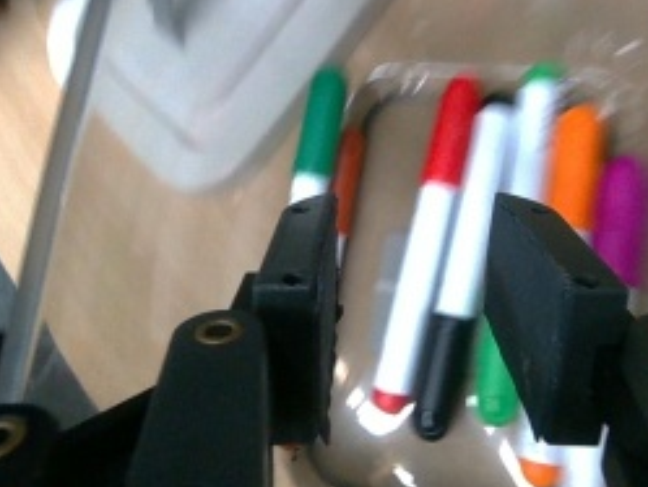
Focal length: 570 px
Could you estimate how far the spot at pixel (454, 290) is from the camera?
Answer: 21.0 centimetres
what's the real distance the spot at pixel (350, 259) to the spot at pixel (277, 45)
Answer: 11.1 centimetres
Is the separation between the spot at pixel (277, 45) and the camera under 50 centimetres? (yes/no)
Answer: yes
